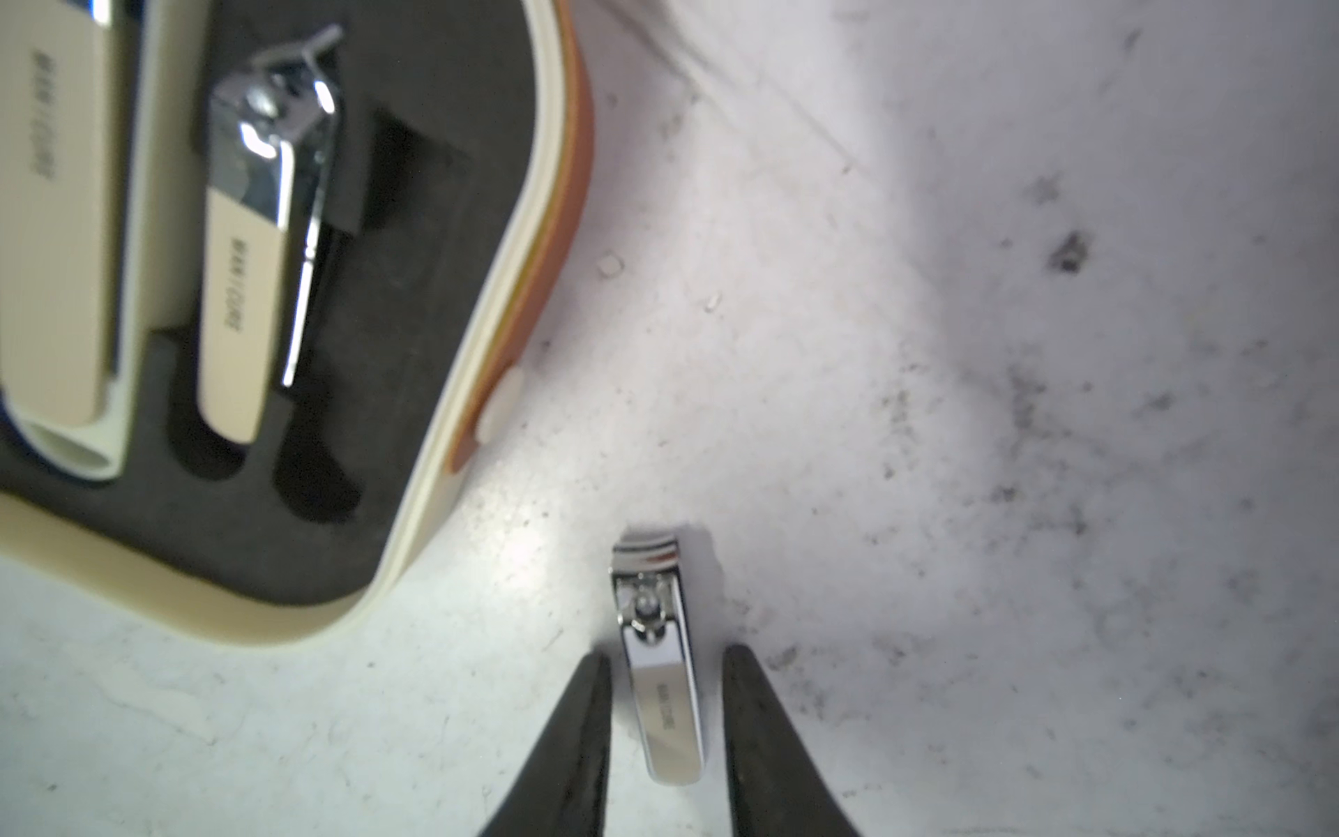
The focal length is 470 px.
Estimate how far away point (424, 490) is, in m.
0.07
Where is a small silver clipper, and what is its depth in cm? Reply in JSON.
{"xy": [663, 718], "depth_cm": 9.3}
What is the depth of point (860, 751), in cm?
10.3
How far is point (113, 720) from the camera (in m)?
0.10
